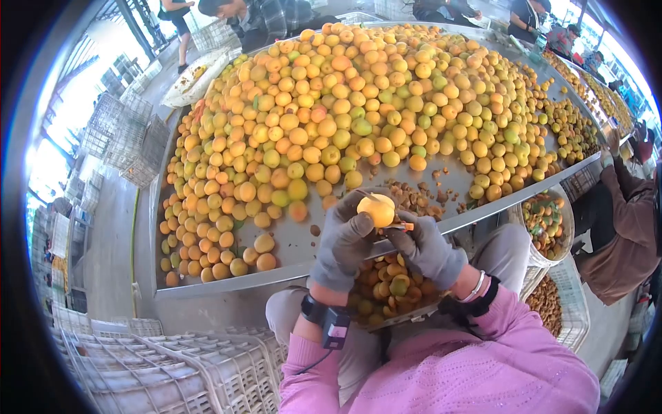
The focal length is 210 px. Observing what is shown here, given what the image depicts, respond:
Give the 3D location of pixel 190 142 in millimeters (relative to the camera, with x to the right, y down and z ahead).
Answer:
(-518, -216, 529)

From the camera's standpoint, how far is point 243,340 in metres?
0.498

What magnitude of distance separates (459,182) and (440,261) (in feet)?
1.000

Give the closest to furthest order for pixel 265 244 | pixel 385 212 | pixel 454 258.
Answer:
pixel 385 212
pixel 454 258
pixel 265 244

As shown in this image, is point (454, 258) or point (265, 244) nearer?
point (454, 258)

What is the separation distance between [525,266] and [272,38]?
4.416 feet

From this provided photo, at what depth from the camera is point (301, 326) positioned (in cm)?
29.2

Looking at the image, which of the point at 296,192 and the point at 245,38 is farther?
the point at 245,38

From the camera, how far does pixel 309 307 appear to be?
0.283m

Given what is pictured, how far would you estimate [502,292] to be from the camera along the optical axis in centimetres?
26.4

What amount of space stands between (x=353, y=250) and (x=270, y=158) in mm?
322

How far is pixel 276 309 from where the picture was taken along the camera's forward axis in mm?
343

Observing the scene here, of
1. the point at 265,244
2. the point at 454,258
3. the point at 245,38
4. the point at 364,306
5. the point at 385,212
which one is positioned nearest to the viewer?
the point at 385,212

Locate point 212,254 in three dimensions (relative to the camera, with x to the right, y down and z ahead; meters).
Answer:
(-0.325, 0.110, 0.426)

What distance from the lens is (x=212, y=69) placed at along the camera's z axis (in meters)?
0.616

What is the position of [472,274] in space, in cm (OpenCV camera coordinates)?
(19.1, 10.1, 27.4)

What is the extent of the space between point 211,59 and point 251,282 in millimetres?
1116

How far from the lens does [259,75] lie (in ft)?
1.443

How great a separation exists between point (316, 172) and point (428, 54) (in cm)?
43.0

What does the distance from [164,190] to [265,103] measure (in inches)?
18.26

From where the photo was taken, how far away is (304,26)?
0.832 meters

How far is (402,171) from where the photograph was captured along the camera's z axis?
1.678 ft

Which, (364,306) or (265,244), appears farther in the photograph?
(364,306)
